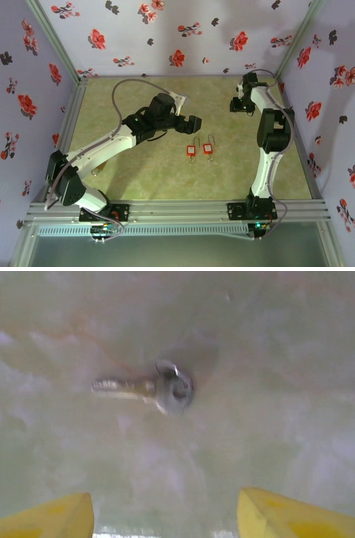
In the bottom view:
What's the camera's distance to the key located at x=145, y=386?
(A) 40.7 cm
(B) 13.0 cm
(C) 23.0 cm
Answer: (B)
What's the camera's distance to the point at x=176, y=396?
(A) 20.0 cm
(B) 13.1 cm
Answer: (B)
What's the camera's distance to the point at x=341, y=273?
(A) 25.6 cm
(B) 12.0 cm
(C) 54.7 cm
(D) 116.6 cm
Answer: (B)
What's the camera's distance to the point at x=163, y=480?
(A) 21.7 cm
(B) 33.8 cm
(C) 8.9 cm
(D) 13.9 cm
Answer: (D)
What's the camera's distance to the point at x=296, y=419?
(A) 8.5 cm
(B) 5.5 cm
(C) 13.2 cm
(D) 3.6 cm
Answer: (C)
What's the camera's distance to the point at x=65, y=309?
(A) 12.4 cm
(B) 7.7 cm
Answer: (A)
